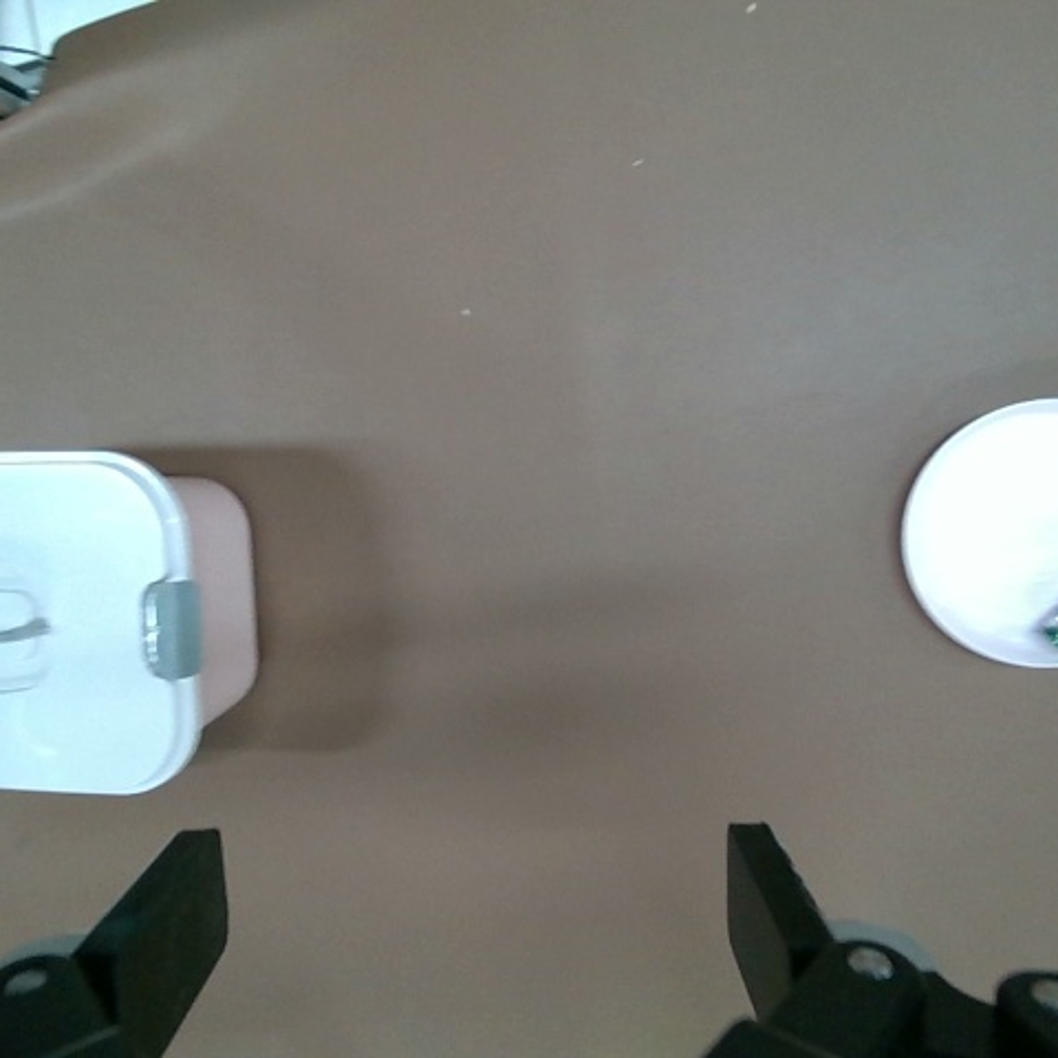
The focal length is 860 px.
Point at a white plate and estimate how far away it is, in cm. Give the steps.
Pixel: (1043, 490)
Edge pixels: (1052, 400), (1052, 666)
Span in the image = 666 - 400 = 266 px
True span ≈ 18.4 cm
Depth = focal length * true span / span in the image = 860 * 18.4 / 266 = 59.5 cm
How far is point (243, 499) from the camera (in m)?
0.72
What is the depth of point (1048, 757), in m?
0.61
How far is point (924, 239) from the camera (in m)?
0.59
